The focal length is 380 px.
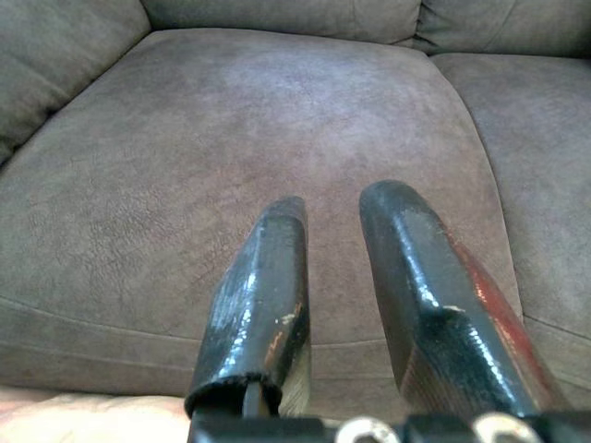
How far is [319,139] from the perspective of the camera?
0.361 m

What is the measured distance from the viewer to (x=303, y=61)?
481 millimetres

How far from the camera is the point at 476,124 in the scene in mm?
442

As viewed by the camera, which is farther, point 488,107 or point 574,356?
point 488,107

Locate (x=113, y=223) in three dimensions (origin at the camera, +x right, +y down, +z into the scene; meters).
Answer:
(-0.146, 0.007, 0.303)

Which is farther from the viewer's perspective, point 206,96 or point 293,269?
point 206,96

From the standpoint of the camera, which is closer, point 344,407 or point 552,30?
point 344,407

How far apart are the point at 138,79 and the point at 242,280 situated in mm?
445

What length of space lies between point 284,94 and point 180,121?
118 millimetres

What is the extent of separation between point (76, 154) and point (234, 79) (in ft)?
0.617

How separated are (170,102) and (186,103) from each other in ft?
0.056

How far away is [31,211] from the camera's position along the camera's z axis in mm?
307

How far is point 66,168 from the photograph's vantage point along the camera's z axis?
1.089ft

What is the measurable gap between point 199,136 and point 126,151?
0.222ft

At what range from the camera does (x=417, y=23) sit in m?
0.624

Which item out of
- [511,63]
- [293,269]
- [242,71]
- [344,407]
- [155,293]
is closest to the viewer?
[293,269]

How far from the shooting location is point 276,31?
0.597 meters

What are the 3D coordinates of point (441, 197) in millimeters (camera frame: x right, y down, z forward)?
(139, -17, 340)

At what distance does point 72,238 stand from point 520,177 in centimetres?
42.5

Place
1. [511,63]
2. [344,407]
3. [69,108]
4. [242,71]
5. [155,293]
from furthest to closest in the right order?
[511,63] > [242,71] > [69,108] > [344,407] > [155,293]

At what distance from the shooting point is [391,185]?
0.089 metres

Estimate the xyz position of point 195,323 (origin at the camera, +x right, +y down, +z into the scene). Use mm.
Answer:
(-77, 85, 293)

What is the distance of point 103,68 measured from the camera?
47.7 centimetres
